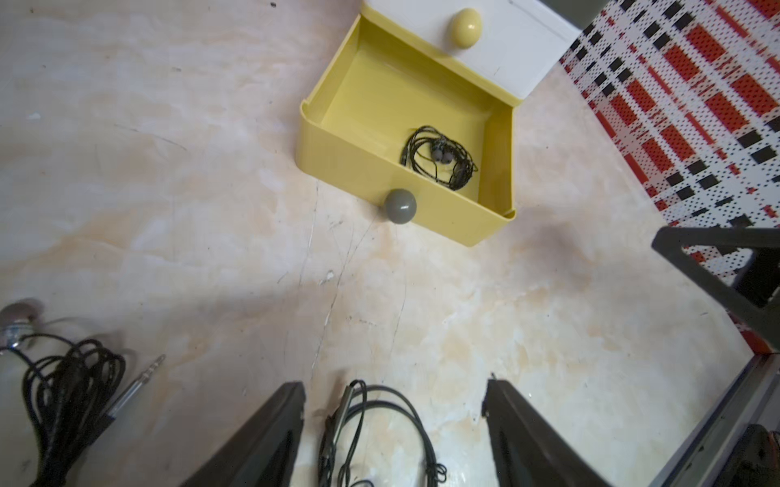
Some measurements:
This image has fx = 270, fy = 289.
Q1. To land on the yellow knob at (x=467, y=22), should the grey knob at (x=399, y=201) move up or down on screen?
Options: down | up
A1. up

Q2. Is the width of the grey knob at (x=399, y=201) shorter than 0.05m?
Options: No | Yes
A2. Yes

